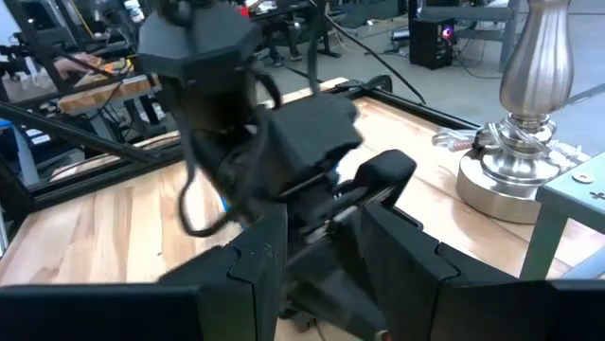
Where along the depth axis is the surface at <136, 246>, counting from the camera? Measure in cm. Reply in plain English. Answer: It's 42.0 centimetres away.
Looking at this photo, what's the depth of the surface at <373, 232>? Measure in cm. Reply in plain English. Answer: 9.0 centimetres or so.
From the viewpoint of this shot, is the surface at <33, 229> under 20 centimetres away? Answer: no
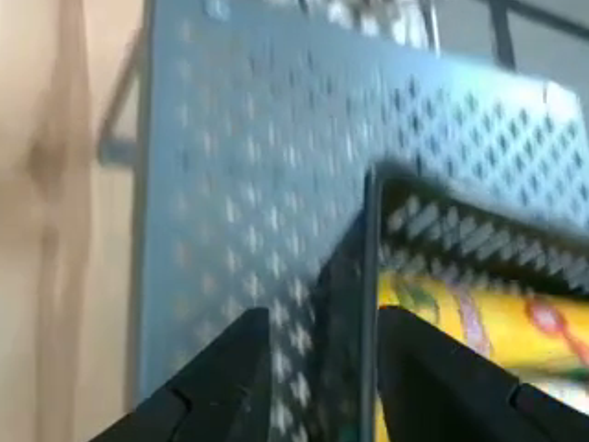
Where along the depth axis is the surface at <173, 80>, counting from the camera? Measure in cm. Reply in plain English. Answer: It's 20.2 centimetres away.
Looking at this photo, what's the depth of the surface at <551, 288>? Measure in cm. Reply in plain English. Answer: 24.7 centimetres or so.
From the viewpoint of this shot, is the surface at <177, 236> under 30 centimetres away? Answer: yes
